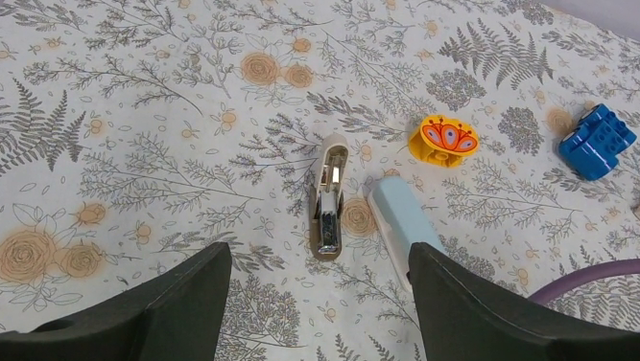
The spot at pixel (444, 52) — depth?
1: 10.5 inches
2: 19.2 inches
2
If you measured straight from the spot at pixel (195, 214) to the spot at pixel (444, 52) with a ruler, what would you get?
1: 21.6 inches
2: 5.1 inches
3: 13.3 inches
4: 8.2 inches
3
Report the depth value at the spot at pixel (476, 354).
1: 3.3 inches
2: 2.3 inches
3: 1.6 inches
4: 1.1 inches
1
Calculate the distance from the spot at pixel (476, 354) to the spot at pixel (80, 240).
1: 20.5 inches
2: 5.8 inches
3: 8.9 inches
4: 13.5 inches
4
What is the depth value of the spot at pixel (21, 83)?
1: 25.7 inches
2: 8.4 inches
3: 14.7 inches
3
